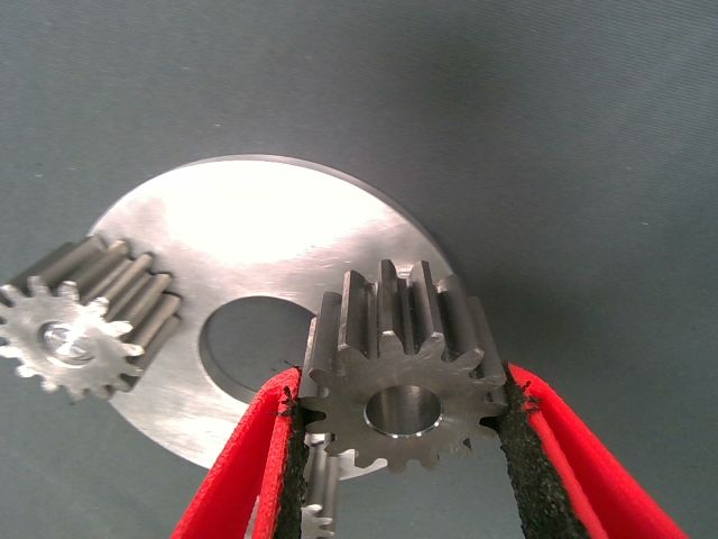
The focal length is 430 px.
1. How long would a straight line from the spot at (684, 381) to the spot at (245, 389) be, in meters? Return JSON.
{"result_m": 0.166}
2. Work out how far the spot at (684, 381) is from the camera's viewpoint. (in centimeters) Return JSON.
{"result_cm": 15.9}
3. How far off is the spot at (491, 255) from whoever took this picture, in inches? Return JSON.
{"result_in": 5.4}
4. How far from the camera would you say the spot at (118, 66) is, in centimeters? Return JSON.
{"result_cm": 11.5}
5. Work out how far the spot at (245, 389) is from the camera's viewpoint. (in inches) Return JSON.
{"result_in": 6.6}
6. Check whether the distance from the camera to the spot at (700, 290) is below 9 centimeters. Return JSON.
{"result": false}
